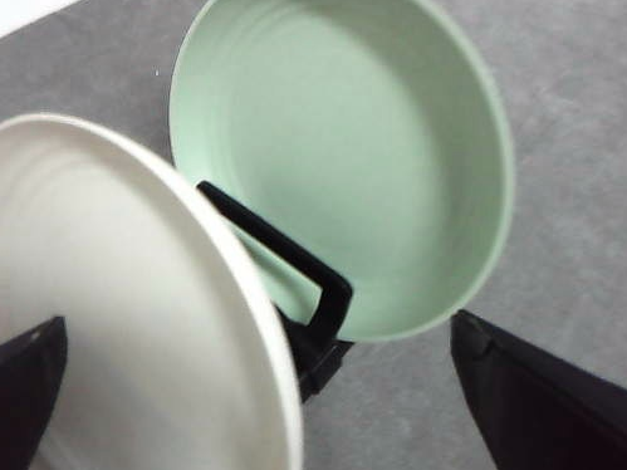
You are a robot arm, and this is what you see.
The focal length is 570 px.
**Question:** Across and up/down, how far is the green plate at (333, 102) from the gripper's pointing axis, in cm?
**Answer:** 3.8 right; 2.2 up

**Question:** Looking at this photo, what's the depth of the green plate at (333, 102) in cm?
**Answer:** 30.3

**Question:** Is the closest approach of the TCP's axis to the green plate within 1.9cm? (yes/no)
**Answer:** No

